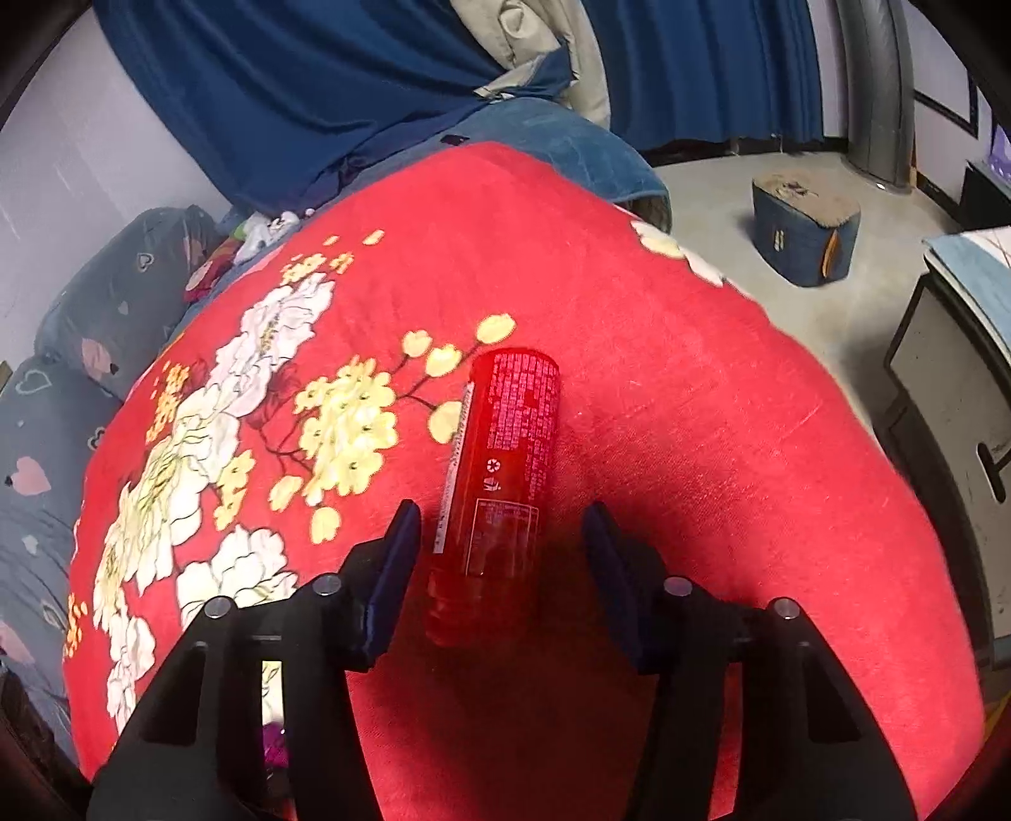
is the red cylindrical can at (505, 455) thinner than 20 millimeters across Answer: no
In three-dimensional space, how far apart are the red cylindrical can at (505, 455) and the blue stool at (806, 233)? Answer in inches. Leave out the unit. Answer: 41.2
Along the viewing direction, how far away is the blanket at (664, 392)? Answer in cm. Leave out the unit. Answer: 12.7
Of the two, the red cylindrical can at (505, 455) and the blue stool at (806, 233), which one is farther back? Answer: blue stool
